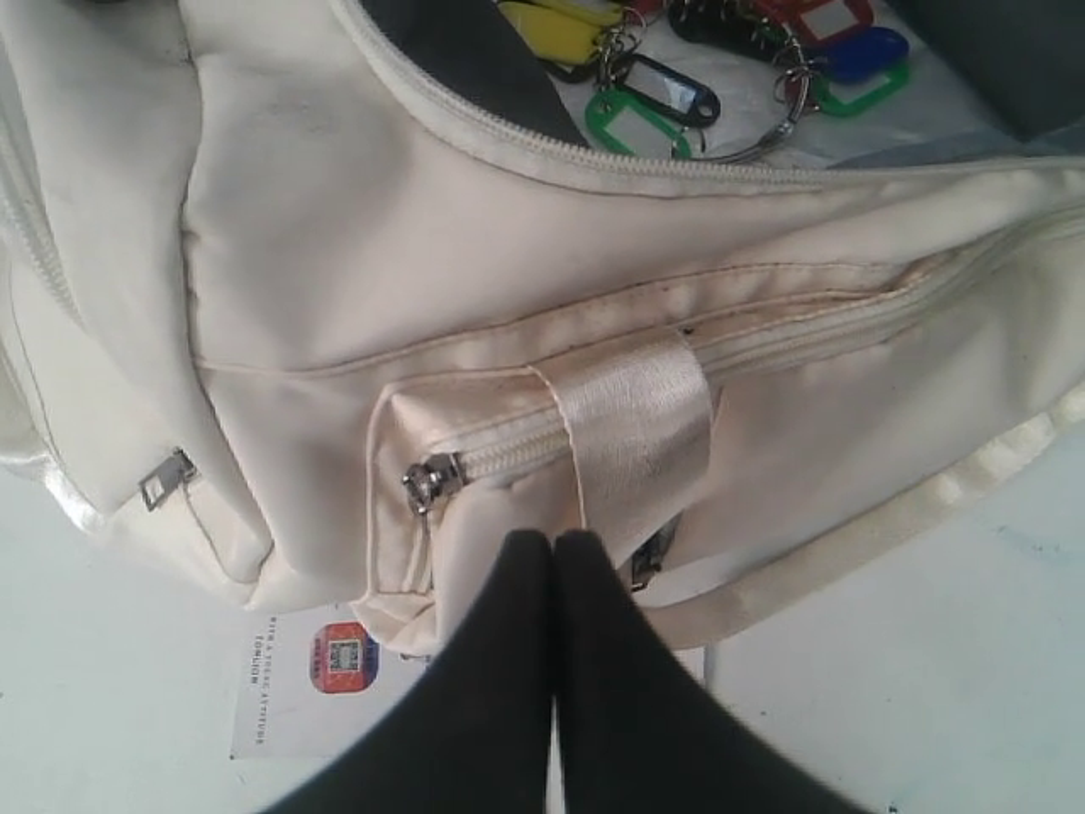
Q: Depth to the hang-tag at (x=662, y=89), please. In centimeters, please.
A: 42.2 centimeters
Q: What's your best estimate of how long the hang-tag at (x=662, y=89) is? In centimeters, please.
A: 5.8 centimeters
